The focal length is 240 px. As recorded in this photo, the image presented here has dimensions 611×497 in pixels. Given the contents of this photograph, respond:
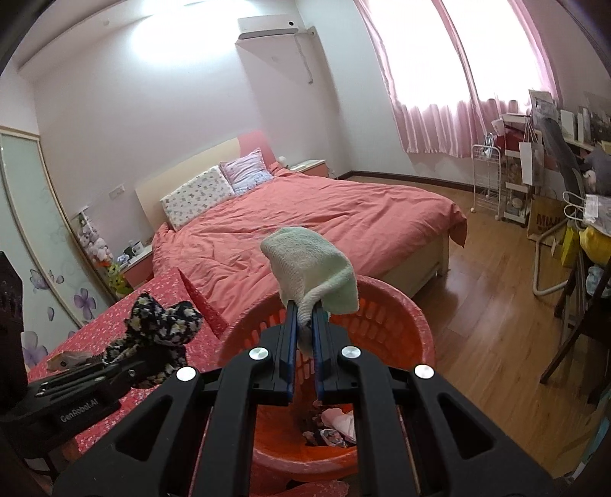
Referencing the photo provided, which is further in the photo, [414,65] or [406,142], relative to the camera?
[406,142]

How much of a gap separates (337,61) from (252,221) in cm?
229.3

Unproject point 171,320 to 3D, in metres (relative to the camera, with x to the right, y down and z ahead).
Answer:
(-0.092, 0.049, 0.139)

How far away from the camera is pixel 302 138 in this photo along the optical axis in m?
2.581

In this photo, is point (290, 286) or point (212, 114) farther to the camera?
point (212, 114)

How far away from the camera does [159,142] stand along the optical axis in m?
1.796

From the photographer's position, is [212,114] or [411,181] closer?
[212,114]

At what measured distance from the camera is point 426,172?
212.2 centimetres

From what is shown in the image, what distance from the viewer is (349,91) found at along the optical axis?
2.314 m

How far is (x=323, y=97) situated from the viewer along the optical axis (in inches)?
99.40

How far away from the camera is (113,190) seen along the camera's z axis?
65.77 inches

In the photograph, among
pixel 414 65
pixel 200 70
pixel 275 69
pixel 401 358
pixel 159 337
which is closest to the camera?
pixel 159 337

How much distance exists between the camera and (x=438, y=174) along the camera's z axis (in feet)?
6.585

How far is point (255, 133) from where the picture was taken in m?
2.236

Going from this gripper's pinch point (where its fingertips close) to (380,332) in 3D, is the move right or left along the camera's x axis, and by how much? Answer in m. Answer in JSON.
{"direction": "right", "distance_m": 0.110}

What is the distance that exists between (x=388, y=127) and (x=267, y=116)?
52.03 inches

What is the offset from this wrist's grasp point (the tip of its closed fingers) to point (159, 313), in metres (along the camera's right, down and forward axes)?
(-0.099, 0.007, 0.004)

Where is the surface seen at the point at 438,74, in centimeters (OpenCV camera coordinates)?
(112.2, -146.9, 132.7)

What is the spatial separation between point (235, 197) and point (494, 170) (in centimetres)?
229.3

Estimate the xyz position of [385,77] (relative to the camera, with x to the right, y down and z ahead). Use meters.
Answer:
(0.786, -1.685, 1.763)

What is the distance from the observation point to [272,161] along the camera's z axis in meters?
2.335

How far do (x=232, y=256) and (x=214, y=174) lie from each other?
131.5 cm

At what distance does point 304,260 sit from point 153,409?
10.6 centimetres

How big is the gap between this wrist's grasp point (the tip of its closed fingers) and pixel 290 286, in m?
0.019

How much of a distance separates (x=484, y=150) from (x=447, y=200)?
84.9 centimetres

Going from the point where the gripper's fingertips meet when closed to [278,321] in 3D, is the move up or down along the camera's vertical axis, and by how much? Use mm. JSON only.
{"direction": "down", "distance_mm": 77}

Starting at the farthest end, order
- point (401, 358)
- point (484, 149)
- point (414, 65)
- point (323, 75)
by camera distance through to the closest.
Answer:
point (323, 75), point (414, 65), point (484, 149), point (401, 358)
